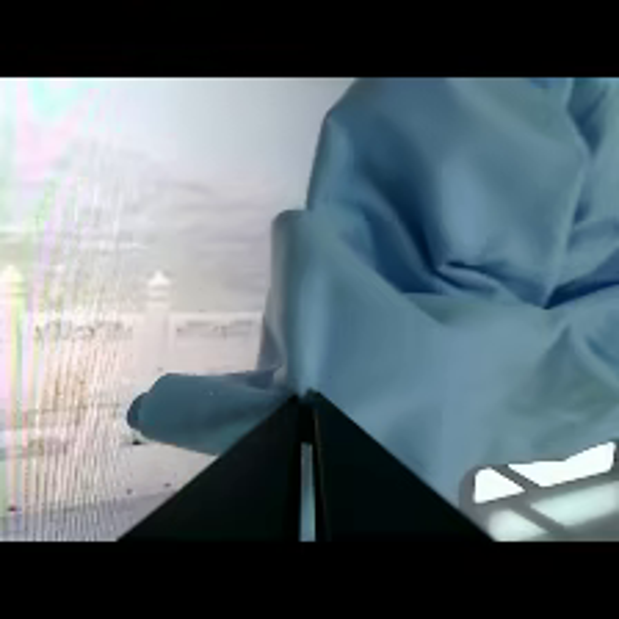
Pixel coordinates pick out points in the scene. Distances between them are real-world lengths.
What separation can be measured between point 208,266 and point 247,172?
0.04 meters

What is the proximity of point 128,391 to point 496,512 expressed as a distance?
0.24 meters

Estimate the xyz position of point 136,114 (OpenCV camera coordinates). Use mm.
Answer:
(-57, -78, 250)

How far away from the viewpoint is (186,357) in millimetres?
287

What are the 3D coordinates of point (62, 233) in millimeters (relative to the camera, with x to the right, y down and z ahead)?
(-86, -33, 251)

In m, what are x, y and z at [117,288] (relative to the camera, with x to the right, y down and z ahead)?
(-0.069, -0.013, 0.266)

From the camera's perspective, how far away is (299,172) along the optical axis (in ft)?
0.94

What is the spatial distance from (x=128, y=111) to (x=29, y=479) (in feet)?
0.49

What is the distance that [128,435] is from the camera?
28.4cm

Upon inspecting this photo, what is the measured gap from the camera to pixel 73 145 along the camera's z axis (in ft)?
0.80

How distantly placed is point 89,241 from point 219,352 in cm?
7.4

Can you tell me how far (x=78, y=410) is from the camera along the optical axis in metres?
0.27

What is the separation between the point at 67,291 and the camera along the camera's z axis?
0.845 feet

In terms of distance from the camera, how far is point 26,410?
0.26 metres

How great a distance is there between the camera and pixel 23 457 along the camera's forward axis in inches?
10.44

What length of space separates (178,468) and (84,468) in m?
0.04

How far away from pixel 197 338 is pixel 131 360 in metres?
0.03

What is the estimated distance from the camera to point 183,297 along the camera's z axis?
0.28 metres
